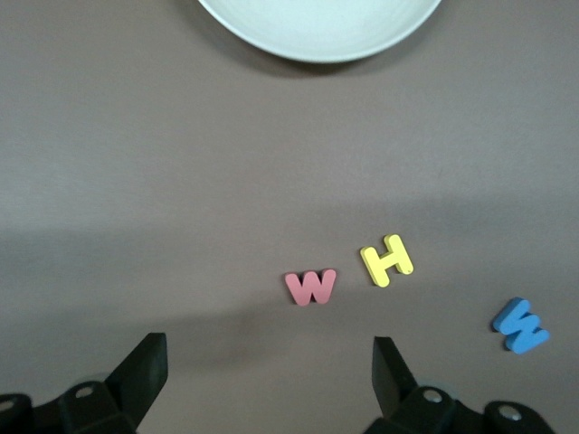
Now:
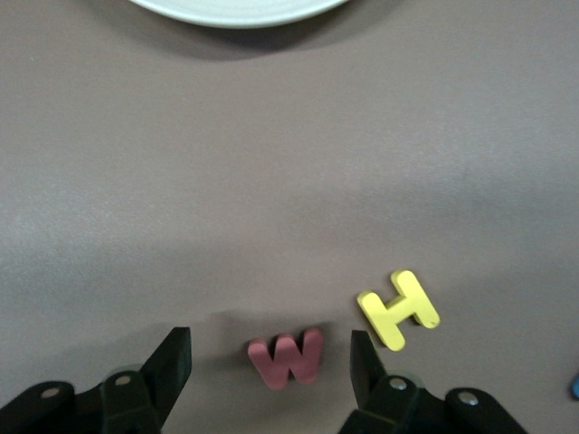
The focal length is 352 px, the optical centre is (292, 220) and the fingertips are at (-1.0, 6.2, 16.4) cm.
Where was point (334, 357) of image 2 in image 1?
[341, 289]
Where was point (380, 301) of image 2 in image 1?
[376, 253]
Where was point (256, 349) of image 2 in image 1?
[291, 277]
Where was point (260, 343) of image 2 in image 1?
[293, 274]
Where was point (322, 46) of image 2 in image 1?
[354, 76]
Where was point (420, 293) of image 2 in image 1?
[402, 250]
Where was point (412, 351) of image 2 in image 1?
[393, 288]
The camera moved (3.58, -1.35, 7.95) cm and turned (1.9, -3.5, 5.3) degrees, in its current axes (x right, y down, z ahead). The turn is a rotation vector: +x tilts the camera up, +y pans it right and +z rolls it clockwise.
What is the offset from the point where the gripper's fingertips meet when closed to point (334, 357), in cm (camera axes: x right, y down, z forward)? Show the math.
Match in image 1: (341, 289)
Lens distortion: small
Corrected for the turn = (341, 289) rotated by (-1.9, 3.5, -5.3) degrees = (370, 296)
Shift in y = 296 - 357 = -61 px
Pixels from centre = 296 - 220 = 76 px
Depth = (focal length * move down - pixels from centre * move ahead) / shift = (352 * (-1.35) - 76 * 7.95) / (-61) = (-475.2 - 604.2) / (-61) = -1079.4 / (-61) = 17.7 cm
Right of the camera = (x - centre x) * depth / focal length = (334 - 292) * 17.7 / 352 = 2.1 cm
Down from the camera = (y - centre y) * depth / focal length = (357 - 220) * 17.7 / 352 = 6.9 cm
Offset = (right, down, depth) - fingertips = (2.1, 6.9, 17.7) - (-1.0, 6.2, 16.4) = (3.1, 0.7, 1.3) cm
Would the fingertips close on that exact spot? maybe
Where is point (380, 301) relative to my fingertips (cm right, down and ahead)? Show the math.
Match in image 1: (376, 253)
Lens distortion: small
Corrected for the turn = (376, 253) rotated by (-1.9, 3.5, -5.3) degrees = (403, 256)
Shift in y = 256 - 301 = -45 px
Pixels from centre = 256 - 220 = 36 px
Depth = (focal length * move down - pixels from centre * move ahead) / shift = (352 * (-1.35) - 36 * 7.95) / (-45) = (-475.2 - 286.2) / (-45) = -761.4 / (-45) = 16.9 cm
Right of the camera = (x - centre x) * depth / focal length = (380 - 292) * 16.9 / 352 = 4.2 cm
Down from the camera = (y - centre y) * depth / focal length = (301 - 220) * 16.9 / 352 = 3.9 cm
Offset = (right, down, depth) - fingertips = (4.2, 3.9, 16.9) - (-1.0, 6.2, 16.4) = (5.2, -2.3, 0.5) cm
Would the fingertips close on that exact spot? no
